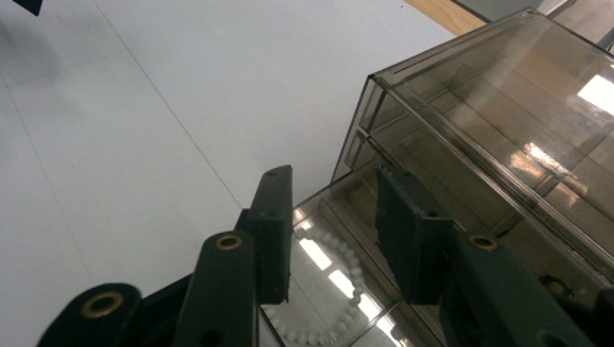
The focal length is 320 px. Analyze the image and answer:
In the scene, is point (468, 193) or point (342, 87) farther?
point (342, 87)

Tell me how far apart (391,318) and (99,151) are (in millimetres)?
223

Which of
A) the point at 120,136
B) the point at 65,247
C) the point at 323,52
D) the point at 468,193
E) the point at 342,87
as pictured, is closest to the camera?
the point at 468,193

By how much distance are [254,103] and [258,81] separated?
0.085ft

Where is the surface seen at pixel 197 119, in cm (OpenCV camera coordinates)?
(-8.5, -4.2, 24.5)

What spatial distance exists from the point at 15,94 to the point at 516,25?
0.350m

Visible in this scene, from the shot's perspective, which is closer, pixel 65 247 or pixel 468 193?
pixel 468 193

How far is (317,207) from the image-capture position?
0.704 ft

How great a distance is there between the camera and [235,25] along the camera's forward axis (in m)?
0.313

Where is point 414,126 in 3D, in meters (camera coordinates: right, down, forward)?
(0.047, -0.020, 0.135)

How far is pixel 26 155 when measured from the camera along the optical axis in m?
0.213

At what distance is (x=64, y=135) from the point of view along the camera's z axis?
22.4 cm

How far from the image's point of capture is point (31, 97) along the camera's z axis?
23.9 centimetres

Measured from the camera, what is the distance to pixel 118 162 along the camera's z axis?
21.8 cm

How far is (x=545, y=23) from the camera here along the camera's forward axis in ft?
0.604

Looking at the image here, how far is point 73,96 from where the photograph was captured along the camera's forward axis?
24.4cm

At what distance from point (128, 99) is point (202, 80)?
0.060 metres

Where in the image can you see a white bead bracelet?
[341, 289]
